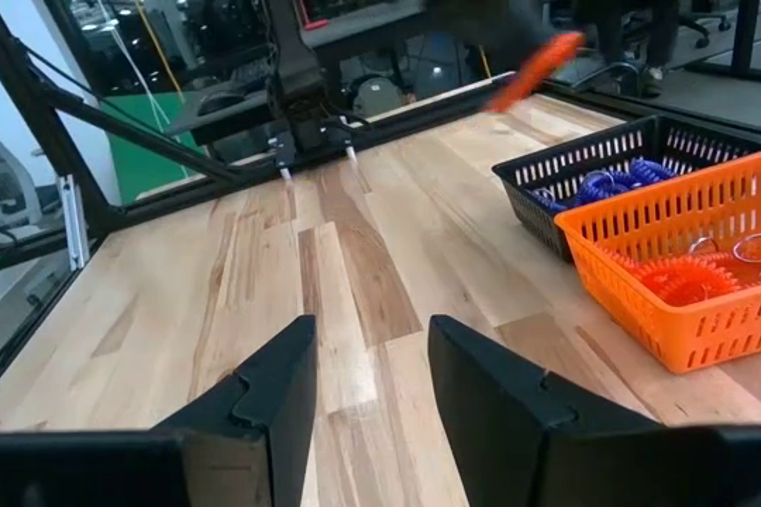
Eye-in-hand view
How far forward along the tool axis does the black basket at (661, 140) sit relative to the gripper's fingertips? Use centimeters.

30.6 centimetres

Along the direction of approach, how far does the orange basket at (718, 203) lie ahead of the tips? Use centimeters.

20.1 centimetres

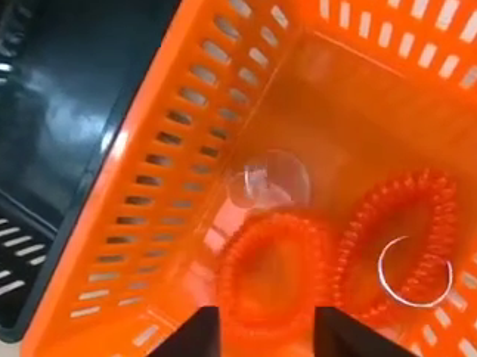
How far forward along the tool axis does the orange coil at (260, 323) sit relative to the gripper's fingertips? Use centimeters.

5.9 centimetres

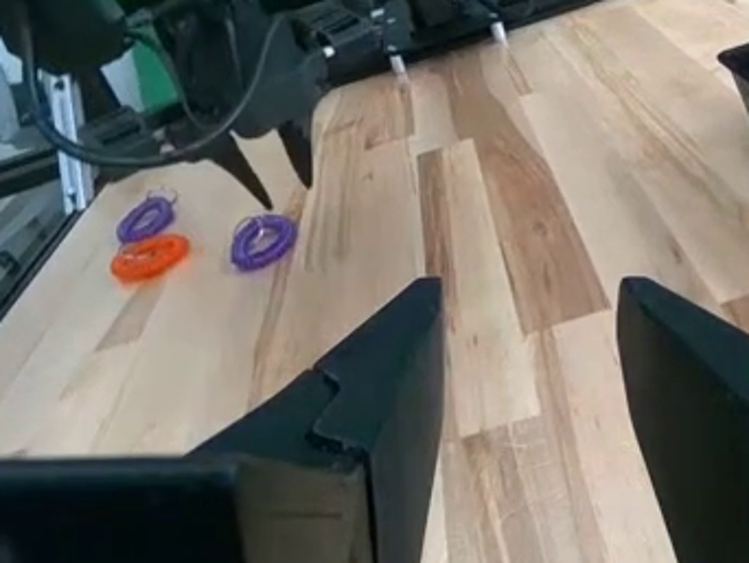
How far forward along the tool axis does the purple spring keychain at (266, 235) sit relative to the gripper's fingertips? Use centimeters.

35.5 centimetres

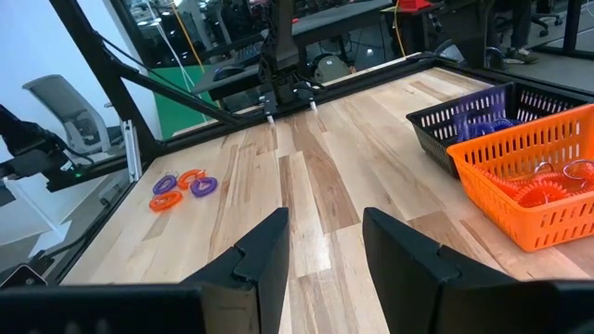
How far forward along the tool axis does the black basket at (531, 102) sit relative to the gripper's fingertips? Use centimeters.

28.3 centimetres

